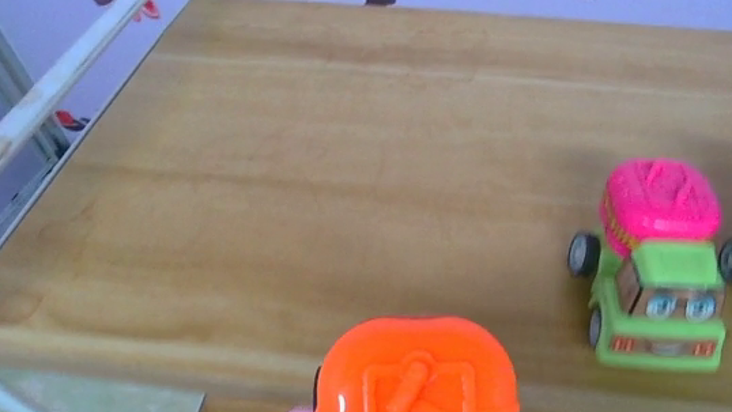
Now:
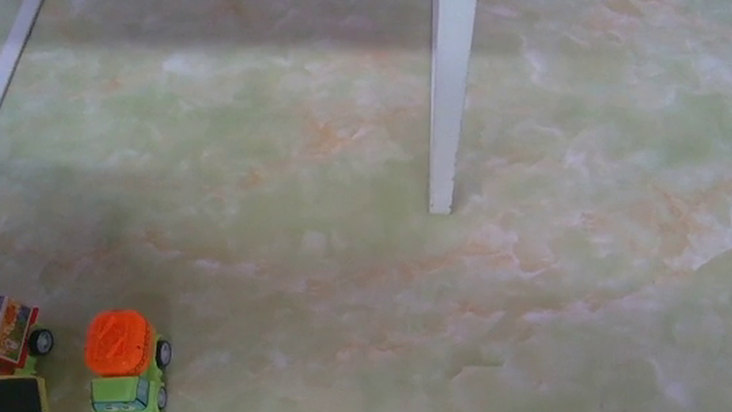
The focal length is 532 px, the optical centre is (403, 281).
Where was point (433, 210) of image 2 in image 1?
out of view
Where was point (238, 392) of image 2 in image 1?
out of view
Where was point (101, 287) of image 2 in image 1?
out of view
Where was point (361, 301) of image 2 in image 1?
out of view
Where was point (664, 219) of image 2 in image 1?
out of view
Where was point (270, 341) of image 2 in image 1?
out of view
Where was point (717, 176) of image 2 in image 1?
out of view
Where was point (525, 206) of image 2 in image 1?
out of view
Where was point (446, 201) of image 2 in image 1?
out of view
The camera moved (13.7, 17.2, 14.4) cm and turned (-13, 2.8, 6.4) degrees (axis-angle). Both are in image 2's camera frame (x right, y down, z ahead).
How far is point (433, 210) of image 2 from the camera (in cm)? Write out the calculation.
In image 1: out of view, so can't triangulate
Estimated depth ≈ 28.9 cm
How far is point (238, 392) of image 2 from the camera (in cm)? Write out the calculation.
In image 1: out of view, so can't triangulate
Estimated depth ≈ 25.8 cm
